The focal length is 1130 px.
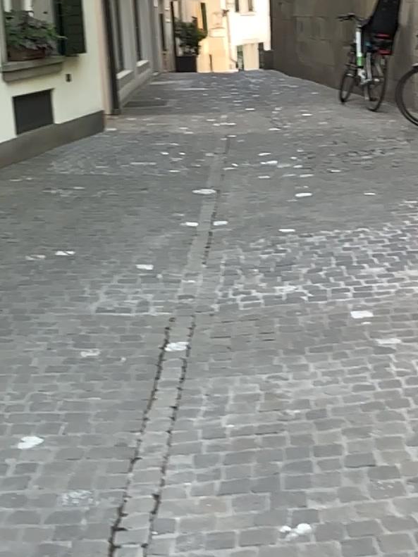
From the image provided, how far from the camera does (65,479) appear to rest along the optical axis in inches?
143

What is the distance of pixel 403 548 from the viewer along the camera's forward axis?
9.91 feet

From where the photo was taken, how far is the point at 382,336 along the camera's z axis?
4.83 metres

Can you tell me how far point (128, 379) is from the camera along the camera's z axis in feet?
15.0

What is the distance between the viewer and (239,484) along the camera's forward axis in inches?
139
